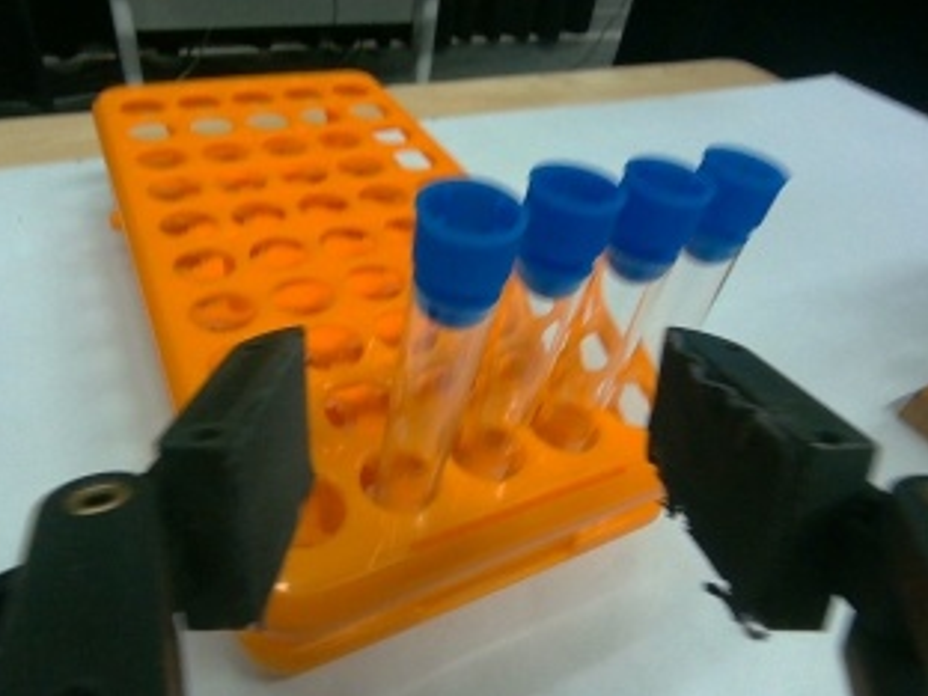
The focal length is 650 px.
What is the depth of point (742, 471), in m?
0.076
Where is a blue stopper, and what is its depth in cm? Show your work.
Position in the image: (664, 188)
Edges: (621, 276), (677, 164)
Size in pixels = sqrt((677 - 621)**2 + (276 - 164)**2) = 125 px
Real size ~ 2.3 cm
Distance from the camera = focal length * real size / size in pixels = 650 * 2.3 / 125 = 12.0 cm
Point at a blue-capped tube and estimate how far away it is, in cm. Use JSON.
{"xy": [468, 233], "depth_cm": 9.6}
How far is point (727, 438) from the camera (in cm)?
7.9
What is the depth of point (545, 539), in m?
0.151
